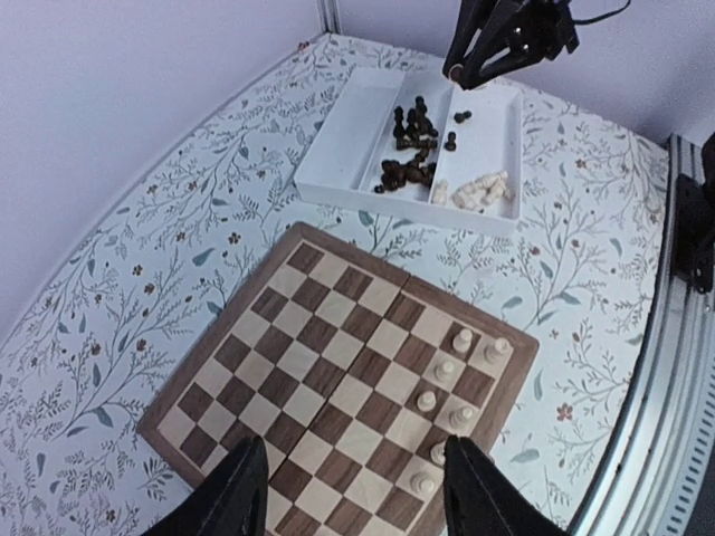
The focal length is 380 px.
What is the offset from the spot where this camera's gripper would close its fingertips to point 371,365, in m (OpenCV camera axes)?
(0.015, 0.039, 0.235)

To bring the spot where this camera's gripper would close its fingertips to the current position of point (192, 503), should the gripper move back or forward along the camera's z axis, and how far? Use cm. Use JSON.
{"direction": "back", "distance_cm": 3.4}

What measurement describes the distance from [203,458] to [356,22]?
2.708 ft

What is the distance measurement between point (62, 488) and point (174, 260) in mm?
325

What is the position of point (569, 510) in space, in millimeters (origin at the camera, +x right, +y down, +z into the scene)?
(195, 225, 256)

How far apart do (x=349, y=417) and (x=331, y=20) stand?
2.600 feet

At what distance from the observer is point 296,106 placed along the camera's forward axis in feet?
1.891

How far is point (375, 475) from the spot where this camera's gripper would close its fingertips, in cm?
22.3

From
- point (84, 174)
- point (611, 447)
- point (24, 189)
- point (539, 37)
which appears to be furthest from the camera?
point (84, 174)

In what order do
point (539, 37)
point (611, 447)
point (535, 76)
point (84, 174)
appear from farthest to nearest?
point (535, 76) → point (84, 174) → point (611, 447) → point (539, 37)

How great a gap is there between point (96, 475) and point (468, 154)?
60.4cm

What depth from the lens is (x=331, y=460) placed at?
0.289 metres

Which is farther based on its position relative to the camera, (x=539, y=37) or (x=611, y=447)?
(x=611, y=447)

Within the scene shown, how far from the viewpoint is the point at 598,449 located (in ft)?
0.920

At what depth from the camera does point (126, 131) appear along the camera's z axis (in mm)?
495

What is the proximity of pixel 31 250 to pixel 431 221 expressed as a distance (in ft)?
1.864

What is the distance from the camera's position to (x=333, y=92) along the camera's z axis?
0.587 metres

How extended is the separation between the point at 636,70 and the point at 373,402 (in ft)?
2.109

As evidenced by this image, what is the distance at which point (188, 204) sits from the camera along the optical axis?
0.491m

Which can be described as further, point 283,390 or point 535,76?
point 535,76

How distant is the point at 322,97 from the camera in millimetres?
581

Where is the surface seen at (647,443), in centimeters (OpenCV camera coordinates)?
(29.1, 18.0, 27.1)

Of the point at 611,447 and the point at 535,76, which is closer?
the point at 611,447

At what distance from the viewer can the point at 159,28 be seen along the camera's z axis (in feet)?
1.475

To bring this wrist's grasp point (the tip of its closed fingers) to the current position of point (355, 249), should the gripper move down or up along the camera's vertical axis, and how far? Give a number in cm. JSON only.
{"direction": "up", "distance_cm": 6.5}

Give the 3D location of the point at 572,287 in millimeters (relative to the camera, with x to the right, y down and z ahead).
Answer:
(238, 27, 369)

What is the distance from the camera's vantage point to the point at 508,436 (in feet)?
0.995
